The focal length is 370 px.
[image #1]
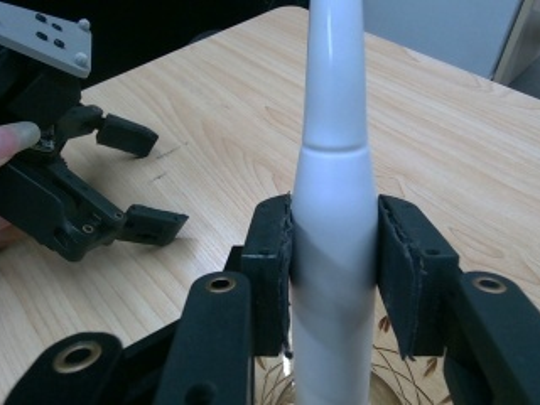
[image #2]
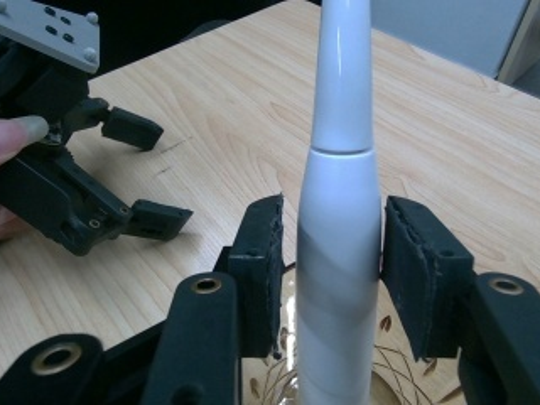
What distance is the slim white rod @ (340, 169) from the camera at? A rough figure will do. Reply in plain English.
About 0.08 m from the camera.
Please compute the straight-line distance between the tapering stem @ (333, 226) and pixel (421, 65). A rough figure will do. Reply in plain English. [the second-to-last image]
roughly 0.35 m
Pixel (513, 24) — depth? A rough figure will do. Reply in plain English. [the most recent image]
It's about 1.08 m away.
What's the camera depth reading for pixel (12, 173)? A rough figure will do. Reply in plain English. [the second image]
About 0.19 m.
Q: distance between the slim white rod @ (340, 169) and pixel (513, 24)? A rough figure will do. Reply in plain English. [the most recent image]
I'd say 1.36 m.
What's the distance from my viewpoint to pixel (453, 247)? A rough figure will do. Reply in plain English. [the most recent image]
Depth: 0.07 m.
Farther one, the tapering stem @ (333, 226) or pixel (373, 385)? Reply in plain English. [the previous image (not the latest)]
It would be pixel (373, 385).
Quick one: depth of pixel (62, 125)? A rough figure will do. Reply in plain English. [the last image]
Roughly 0.22 m.
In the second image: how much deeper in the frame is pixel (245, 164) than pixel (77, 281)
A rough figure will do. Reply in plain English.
That's about 0.05 m.
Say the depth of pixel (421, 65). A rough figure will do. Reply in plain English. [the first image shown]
0.37 m or so.
